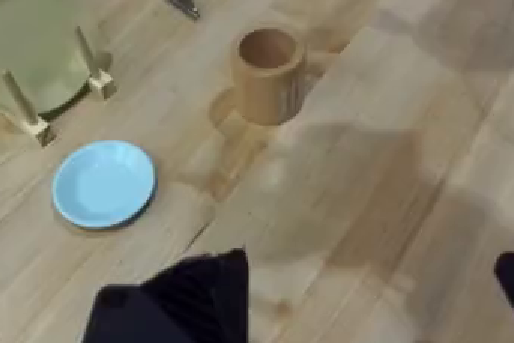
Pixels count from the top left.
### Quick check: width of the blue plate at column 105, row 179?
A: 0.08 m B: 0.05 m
A

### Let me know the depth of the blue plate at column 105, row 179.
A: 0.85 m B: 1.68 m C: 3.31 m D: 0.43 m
D

